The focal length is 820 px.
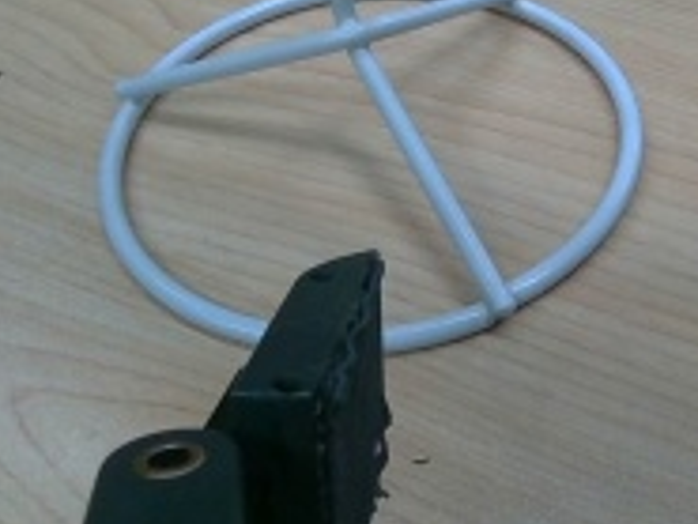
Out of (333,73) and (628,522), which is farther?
(333,73)

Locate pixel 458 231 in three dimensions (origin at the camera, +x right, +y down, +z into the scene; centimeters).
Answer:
(2.4, -0.6, 17.2)

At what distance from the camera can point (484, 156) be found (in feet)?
0.665

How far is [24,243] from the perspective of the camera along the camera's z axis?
0.206 metres

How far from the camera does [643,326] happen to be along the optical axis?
0.537ft

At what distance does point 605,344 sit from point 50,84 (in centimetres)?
17.2

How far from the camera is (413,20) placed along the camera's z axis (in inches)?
7.91

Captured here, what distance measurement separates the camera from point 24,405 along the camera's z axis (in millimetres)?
176

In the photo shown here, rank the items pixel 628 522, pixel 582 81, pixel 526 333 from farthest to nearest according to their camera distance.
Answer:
pixel 582 81, pixel 526 333, pixel 628 522

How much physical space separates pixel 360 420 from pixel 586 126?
144 millimetres

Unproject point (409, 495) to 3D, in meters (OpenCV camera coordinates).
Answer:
(0.011, 0.042, 0.149)

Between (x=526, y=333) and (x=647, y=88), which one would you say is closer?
(x=526, y=333)

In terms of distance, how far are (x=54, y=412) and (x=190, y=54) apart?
11.3 cm

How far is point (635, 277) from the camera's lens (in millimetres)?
172

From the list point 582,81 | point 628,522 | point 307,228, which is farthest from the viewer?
point 582,81

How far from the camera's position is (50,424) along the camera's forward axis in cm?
17.2

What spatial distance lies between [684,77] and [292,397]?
0.591ft

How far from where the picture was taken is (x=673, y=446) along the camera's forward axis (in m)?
0.145

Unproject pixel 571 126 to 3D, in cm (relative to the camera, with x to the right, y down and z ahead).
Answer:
(5.7, -3.5, 20.5)

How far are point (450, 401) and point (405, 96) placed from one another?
95 mm

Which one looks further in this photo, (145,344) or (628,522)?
(145,344)

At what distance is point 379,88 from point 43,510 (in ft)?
0.360

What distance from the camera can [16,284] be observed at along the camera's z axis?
0.649 feet
